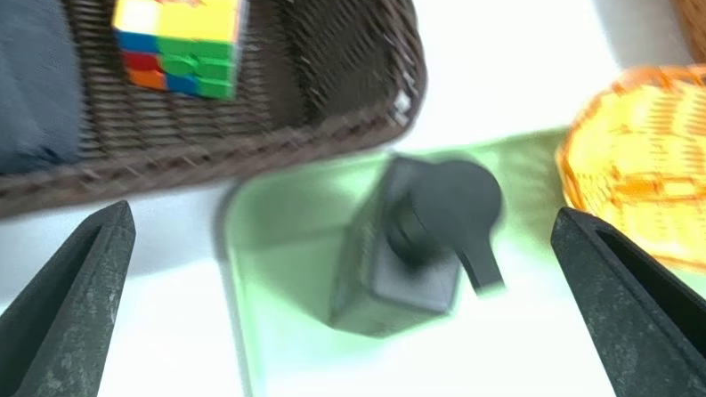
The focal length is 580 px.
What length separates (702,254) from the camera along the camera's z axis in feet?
1.08

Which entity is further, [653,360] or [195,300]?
[195,300]

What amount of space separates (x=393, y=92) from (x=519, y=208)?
13.8cm

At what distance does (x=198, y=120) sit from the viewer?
0.33m

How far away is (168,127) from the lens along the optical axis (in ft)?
1.05

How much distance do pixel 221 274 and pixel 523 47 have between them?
24.6 centimetres

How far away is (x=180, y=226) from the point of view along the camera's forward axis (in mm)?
313

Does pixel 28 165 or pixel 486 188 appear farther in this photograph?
pixel 28 165

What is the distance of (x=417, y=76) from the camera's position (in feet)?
0.82

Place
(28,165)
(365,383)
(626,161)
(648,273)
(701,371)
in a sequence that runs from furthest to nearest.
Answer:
1. (626,161)
2. (365,383)
3. (28,165)
4. (648,273)
5. (701,371)

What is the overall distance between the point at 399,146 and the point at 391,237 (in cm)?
14.4

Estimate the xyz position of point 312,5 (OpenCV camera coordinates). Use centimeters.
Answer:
(-2.4, -10.7, 32.7)

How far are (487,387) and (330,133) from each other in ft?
0.55

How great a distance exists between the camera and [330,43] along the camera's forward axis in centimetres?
31.1

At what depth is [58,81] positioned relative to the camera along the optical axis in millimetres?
271

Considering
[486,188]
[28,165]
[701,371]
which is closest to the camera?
[701,371]

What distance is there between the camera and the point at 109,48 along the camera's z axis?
1.086ft

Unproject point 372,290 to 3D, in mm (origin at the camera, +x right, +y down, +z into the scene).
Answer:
(7, 34, 213)

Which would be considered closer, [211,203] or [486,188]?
[486,188]

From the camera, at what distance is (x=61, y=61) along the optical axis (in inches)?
10.93

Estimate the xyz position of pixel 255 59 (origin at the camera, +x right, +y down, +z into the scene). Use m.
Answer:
(-0.058, -0.082, 0.343)

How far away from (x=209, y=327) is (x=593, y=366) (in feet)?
0.69

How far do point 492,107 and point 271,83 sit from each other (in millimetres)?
139
